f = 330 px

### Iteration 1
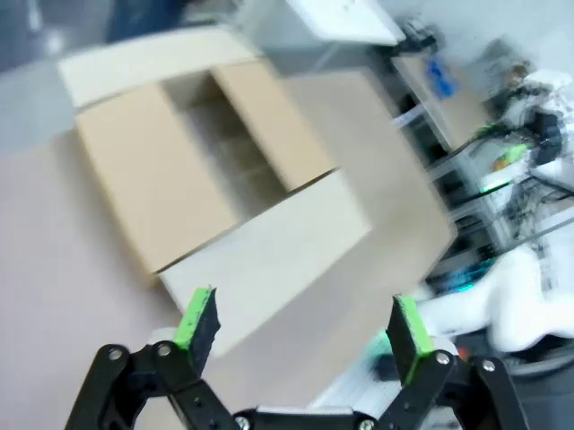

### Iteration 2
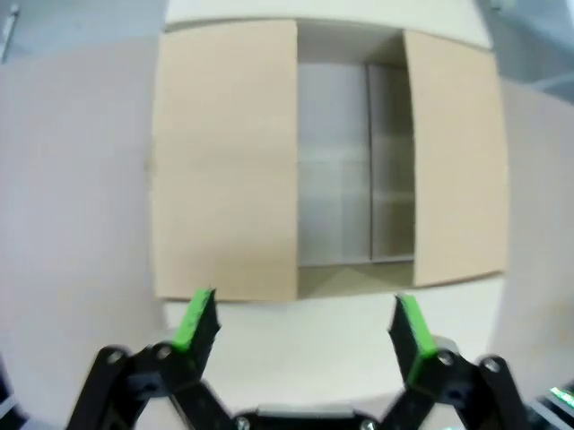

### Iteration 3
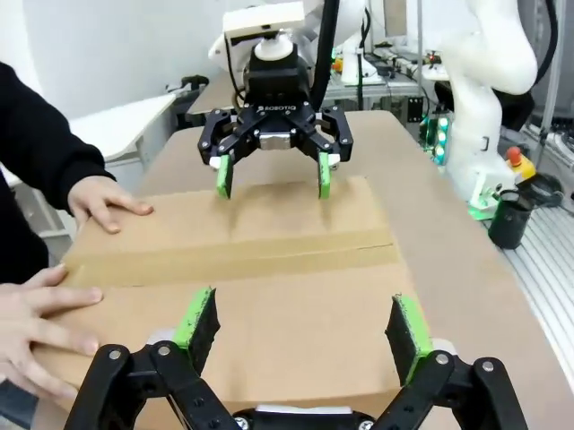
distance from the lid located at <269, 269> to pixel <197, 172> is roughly 18 inches
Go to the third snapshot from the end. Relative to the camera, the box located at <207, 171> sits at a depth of 17 inches.
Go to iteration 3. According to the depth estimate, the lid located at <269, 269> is 10 inches from the camera.
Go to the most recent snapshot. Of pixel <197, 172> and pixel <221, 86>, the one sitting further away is pixel <221, 86>.
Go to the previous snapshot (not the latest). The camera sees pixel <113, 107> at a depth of 14 inches.
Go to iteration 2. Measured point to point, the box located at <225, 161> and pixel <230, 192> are 1 inch apart.
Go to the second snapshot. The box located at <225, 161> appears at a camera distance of 10 inches.
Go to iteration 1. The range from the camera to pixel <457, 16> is 87 inches.
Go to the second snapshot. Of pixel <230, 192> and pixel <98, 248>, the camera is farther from pixel <98, 248>.
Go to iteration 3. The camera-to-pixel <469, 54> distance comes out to 19 inches.
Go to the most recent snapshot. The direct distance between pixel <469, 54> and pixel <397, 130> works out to 10 inches.
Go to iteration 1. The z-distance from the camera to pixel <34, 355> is 12 inches.
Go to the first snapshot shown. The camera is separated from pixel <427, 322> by 30 inches.
